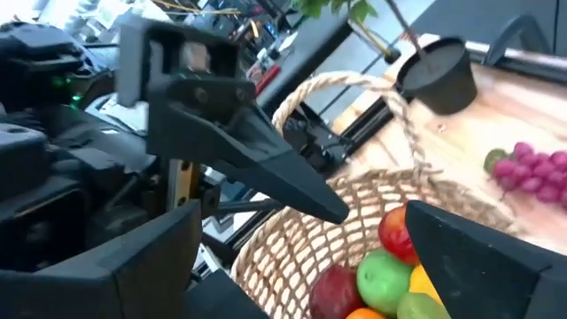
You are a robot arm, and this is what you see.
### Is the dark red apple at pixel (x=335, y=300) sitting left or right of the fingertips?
right

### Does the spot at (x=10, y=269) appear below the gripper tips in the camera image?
yes

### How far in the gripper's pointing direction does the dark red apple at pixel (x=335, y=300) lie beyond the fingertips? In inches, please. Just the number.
7.0

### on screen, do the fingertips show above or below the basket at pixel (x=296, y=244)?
above

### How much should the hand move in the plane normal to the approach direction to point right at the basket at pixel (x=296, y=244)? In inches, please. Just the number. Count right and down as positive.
[0.3, 6.8]

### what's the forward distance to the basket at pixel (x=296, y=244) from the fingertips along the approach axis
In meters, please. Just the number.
0.212

